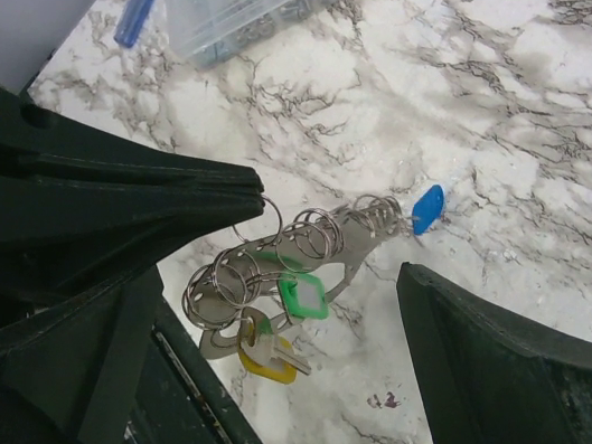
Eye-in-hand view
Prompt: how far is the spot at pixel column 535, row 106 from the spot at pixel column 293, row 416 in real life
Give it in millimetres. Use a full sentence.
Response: The Euclidean distance from the spot at pixel column 293, row 416 to the spot at pixel column 535, row 106 measures 273 millimetres.

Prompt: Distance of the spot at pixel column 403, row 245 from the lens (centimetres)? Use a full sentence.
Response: The distance from the camera to the spot at pixel column 403, row 245 is 31.0 centimetres.

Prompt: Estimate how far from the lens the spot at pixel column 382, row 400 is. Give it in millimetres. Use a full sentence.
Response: The spot at pixel column 382, row 400 appears at a camera distance of 290 millimetres.

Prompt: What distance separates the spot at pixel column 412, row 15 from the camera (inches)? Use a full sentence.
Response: From the viewpoint of this photo, the spot at pixel column 412, row 15 is 13.9 inches away.

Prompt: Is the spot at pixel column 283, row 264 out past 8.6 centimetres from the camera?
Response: yes

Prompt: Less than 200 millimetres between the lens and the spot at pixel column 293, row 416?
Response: no

